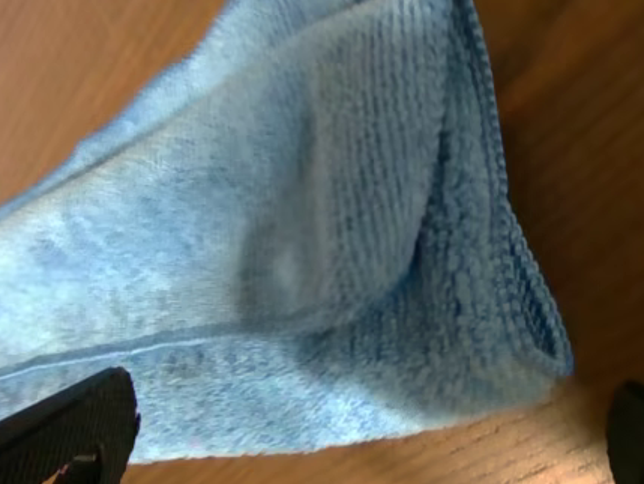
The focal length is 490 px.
Which of point (x=191, y=391) and point (x=433, y=272) is the camera farther from? Point (x=191, y=391)
Estimate how far from the lens point (x=315, y=375) is. A rough figure will do. 12 centimeters
Now determine: point (x=288, y=50) or point (x=233, y=477), which is farther from the camera? Point (x=233, y=477)
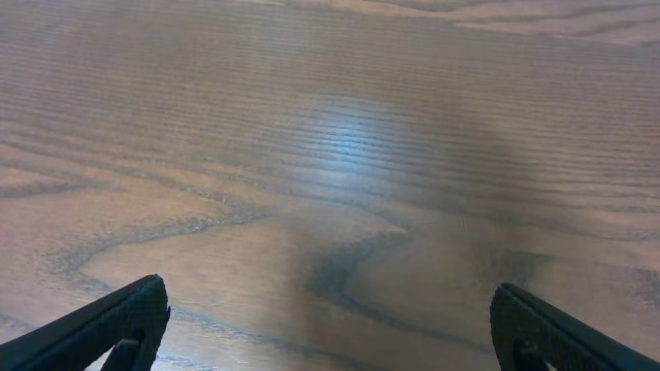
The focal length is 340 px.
Which of point (x=423, y=355) and point (x=296, y=32) is the camera farther from? Point (x=296, y=32)
Estimate how far from the lens point (x=616, y=347) is. A rough figure will do. 6 centimeters
Now determine: point (x=500, y=310) or point (x=168, y=160), which is farther from the camera? Point (x=168, y=160)
